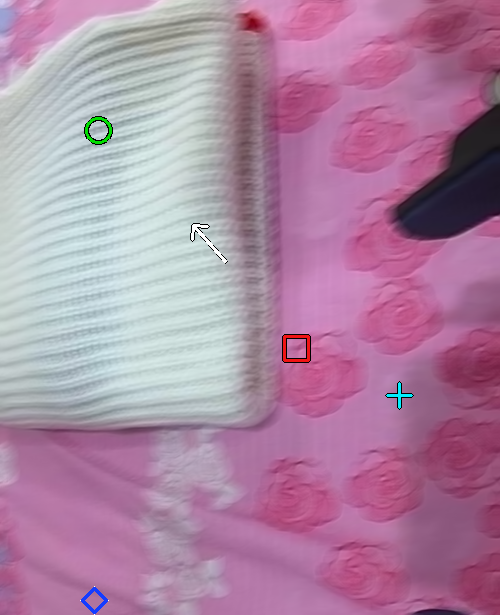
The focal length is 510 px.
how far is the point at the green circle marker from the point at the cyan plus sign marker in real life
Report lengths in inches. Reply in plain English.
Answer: Around 7.4 in.
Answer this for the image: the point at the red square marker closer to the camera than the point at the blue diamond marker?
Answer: Yes.
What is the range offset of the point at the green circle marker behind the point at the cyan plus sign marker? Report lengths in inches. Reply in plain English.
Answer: 2.1 in more distance.
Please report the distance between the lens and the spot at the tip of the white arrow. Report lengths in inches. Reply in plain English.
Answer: Roughly 8.3 in.
